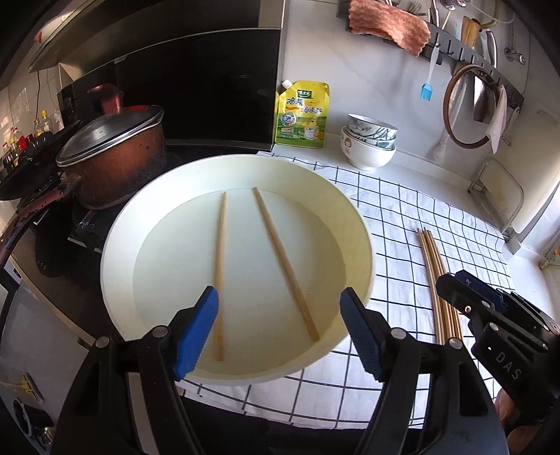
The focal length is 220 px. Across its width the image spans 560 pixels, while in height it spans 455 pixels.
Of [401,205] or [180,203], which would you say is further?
[401,205]

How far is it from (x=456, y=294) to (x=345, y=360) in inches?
5.37

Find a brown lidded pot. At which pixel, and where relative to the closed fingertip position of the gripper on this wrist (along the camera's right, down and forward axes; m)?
(116, 157), offset (-0.203, -0.131, 0.066)

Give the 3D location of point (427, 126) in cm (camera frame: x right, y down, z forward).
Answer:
(40.3, -29.6, 42.8)

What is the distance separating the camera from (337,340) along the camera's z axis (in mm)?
139

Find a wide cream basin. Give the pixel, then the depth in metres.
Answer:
(354, 224), 0.240 metres

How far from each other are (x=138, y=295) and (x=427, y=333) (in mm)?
362

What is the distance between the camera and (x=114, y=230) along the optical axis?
0.187 m

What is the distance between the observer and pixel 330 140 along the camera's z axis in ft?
1.673

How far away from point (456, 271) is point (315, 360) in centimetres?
33.3

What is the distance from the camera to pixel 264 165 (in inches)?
11.95

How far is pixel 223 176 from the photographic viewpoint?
1.012 ft

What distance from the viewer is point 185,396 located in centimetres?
15.3

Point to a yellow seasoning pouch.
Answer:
(302,116)

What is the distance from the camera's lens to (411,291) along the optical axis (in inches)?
10.09

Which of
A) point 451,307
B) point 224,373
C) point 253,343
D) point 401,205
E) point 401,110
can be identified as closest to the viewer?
point 224,373

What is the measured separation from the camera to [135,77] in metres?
0.352

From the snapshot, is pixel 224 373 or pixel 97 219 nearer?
pixel 224 373

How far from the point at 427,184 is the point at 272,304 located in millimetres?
536

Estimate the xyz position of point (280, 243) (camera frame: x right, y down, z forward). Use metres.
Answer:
(0.001, 0.010, 0.262)
